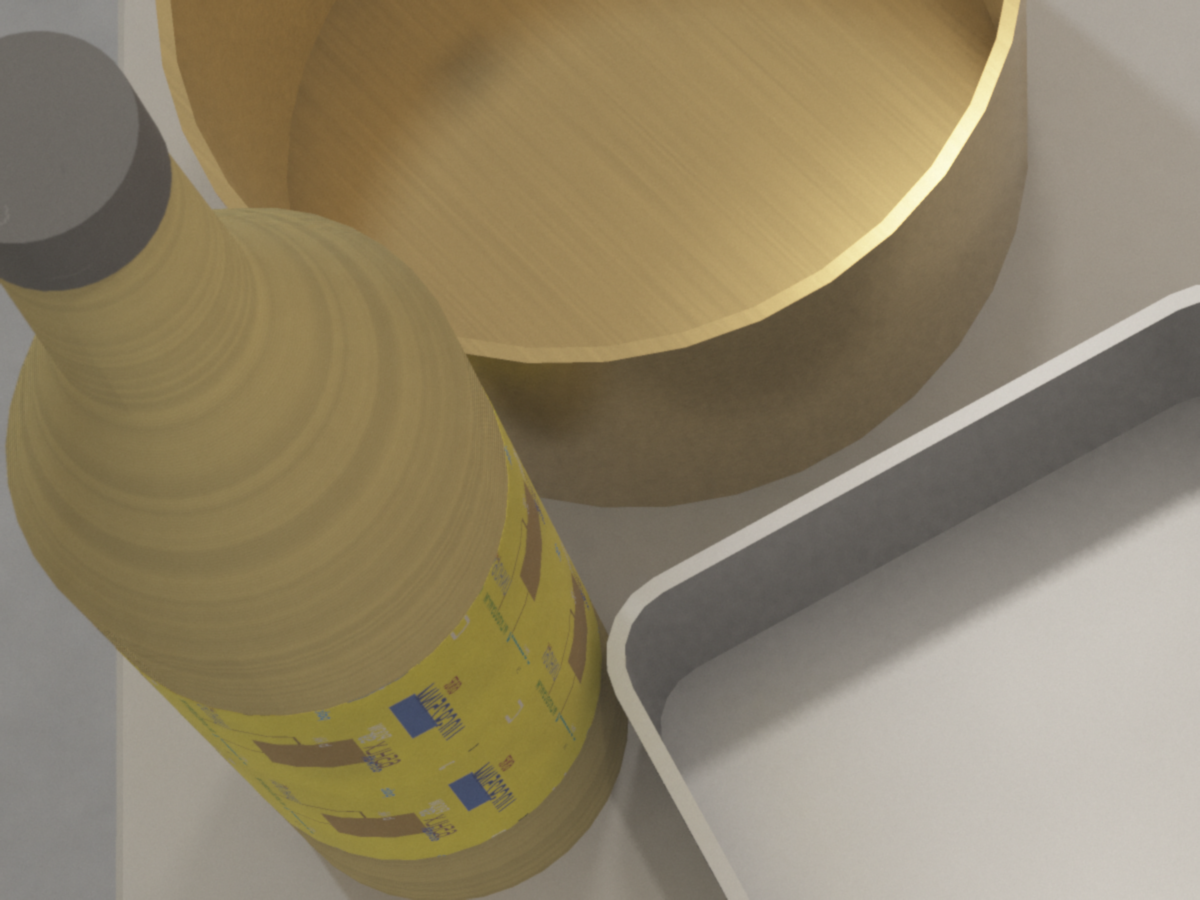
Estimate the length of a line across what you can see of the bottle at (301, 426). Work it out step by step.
True size: about 7.5 cm
Opposite edges: (97, 627), (434, 297)
Size in the image = sqrt((434 - 97)^2 + (627 - 297)^2) = 472 px
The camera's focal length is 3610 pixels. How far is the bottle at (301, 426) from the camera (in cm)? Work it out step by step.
Distance = focal length * true size / size in the image = 3610 * 7.5 / 472 = 57.4 cm
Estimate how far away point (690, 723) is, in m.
0.738
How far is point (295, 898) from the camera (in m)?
0.741
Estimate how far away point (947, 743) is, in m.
0.729
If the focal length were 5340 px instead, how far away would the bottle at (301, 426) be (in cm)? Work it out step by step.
Distance = focal length * true size / size in the image = 5340 * 7.5 / 472 = 84.9 cm
